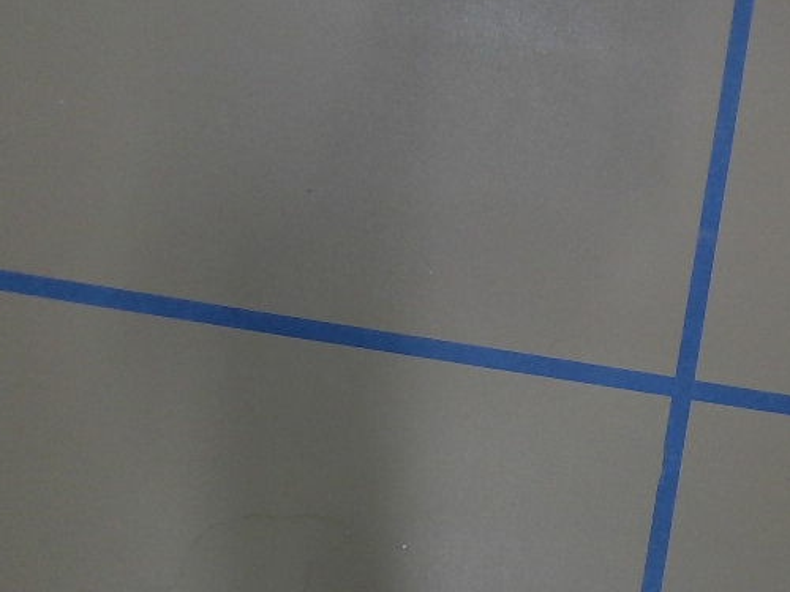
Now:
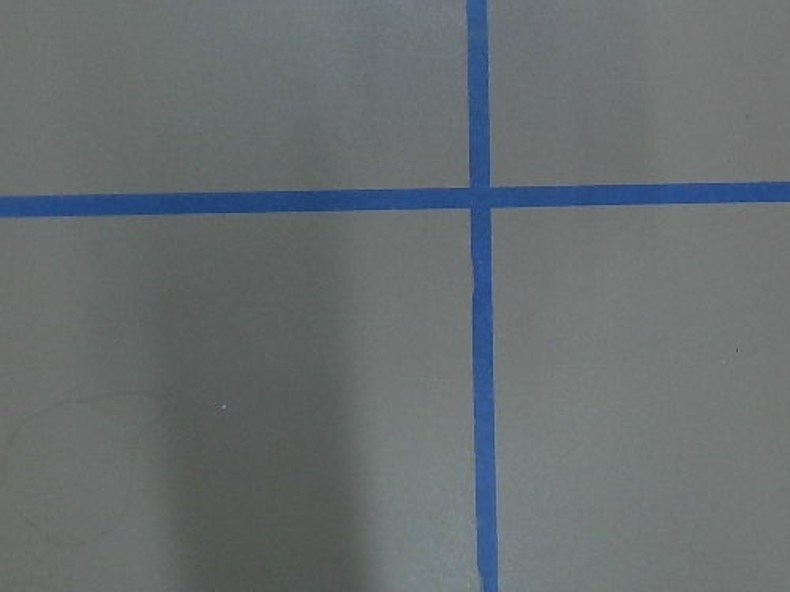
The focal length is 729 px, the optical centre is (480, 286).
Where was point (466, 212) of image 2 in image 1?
[668, 400]
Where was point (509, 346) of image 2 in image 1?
[684, 538]
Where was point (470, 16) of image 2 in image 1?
[704, 216]
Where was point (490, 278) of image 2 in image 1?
[678, 469]
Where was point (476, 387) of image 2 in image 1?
[646, 572]
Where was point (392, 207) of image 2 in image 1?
[598, 384]
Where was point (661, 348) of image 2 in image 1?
out of view
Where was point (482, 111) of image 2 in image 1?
[700, 308]
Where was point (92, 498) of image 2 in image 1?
out of view
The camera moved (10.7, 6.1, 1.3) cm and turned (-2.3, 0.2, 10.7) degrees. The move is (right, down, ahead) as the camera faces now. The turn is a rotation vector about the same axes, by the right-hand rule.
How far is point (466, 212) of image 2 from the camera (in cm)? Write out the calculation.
Same point in image 1: (668, 400)
Lens distortion: small
Corrected for the turn = (668, 400) rotated by (2.3, -0.2, -10.7) degrees = (680, 334)
Parallax in x = 680 - 466 = 214 px
Pixels from centre = 680 - 480 = 200 px
Depth = (focal length * move right - pixels from centre * move ahead) / parallax = (729 * 10.7 - 200 * 1.3) / 214 = (7800.3 - 260) / 214 = 7540.3 / 214 = 35.2 cm
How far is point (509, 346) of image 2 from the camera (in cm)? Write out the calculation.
Same point in image 1: (684, 538)
Lens distortion: small
Corrected for the turn = (684, 538) rotated by (2.3, -0.2, -10.7) degrees = (719, 464)
Parallax in x = 719 - 509 = 210 px
Pixels from centre = 719 - 480 = 239 px
Depth = (focal length * move right - pixels from centre * move ahead) / parallax = (729 * 10.7 - 239 * 1.3) / 210 = (7800.3 - 310.7) / 210 = 7489.6 / 210 = 35.7 cm
